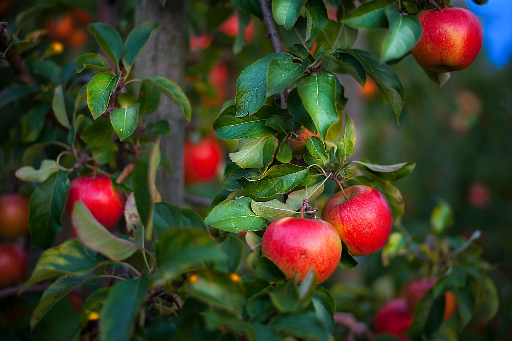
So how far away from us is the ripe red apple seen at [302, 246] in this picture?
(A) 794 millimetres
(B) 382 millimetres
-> B
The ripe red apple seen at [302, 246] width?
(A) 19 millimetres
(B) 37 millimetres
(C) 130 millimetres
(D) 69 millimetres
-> D
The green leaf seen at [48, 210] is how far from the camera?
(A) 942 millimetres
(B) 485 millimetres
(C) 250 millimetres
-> B
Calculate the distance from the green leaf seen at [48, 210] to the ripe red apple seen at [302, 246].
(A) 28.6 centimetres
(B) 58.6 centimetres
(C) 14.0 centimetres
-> A
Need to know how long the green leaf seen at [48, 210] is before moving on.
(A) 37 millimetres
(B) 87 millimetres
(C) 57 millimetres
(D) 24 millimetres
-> B
